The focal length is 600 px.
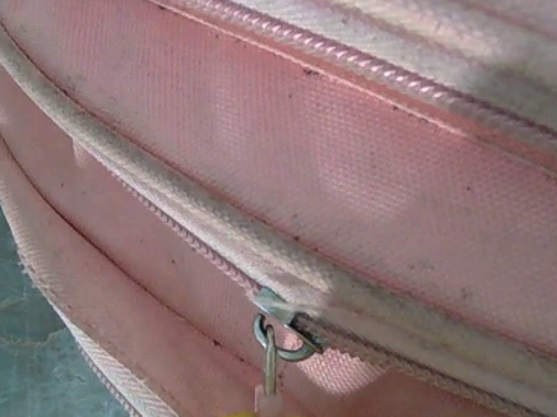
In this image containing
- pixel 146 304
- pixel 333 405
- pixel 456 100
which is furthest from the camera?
pixel 146 304

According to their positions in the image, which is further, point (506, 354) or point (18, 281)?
point (18, 281)

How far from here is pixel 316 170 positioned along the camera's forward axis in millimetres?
92

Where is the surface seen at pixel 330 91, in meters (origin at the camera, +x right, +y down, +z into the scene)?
(0.008, -0.018, 0.091)

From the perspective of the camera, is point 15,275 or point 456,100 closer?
point 456,100

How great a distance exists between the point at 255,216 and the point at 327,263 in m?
0.014

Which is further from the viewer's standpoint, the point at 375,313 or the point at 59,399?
the point at 59,399

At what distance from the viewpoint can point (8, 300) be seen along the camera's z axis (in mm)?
221

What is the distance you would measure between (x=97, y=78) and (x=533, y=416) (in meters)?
0.091

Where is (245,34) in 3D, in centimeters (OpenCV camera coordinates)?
(-0.5, -2.8, 9.6)

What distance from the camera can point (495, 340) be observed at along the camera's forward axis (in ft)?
0.266

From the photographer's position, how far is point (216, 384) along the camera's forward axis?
11.0 cm

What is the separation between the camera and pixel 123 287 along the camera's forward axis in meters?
0.127

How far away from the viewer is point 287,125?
94 millimetres

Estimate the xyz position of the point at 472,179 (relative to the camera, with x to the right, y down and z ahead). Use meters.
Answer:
(0.027, -0.004, 0.082)

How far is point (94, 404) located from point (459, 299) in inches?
5.98

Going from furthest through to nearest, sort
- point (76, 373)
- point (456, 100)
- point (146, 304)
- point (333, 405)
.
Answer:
1. point (76, 373)
2. point (146, 304)
3. point (333, 405)
4. point (456, 100)

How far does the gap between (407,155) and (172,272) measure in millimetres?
57

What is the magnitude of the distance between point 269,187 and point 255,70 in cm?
1.9

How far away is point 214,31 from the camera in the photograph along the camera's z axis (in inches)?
3.99

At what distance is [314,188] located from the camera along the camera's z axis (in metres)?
0.091

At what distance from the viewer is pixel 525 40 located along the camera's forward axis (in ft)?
0.238

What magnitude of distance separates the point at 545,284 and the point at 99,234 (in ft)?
0.298
